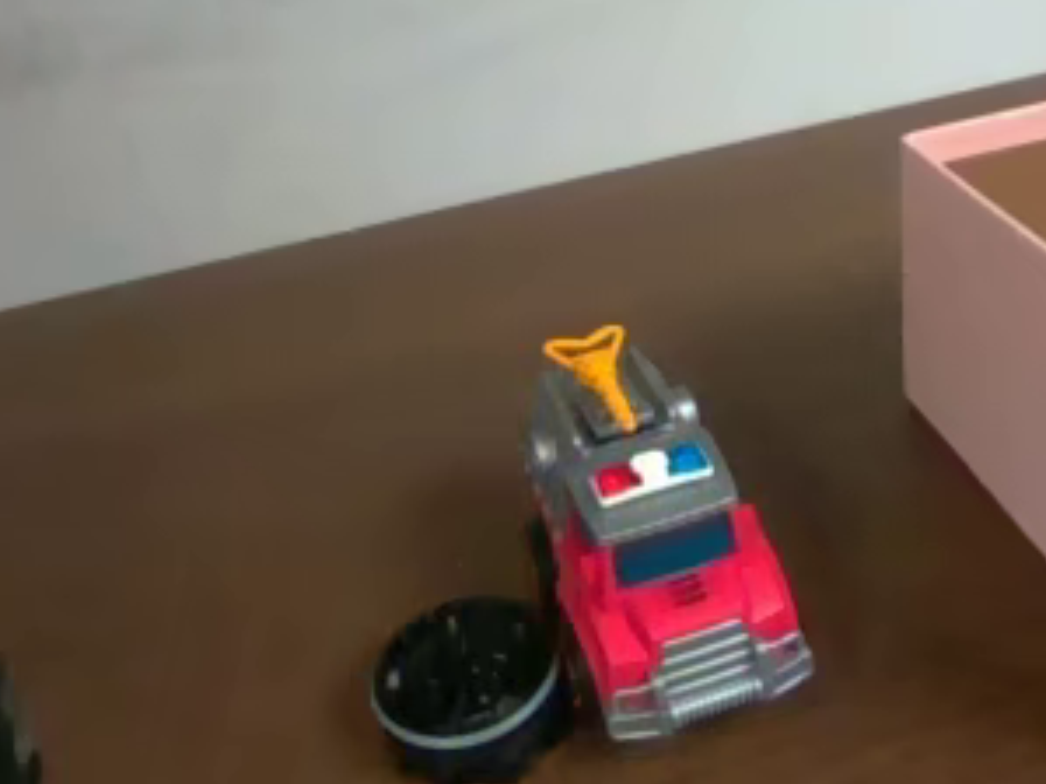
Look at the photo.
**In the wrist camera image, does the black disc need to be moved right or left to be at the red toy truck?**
right

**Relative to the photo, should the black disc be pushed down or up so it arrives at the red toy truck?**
up

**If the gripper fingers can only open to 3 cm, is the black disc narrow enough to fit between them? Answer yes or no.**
no

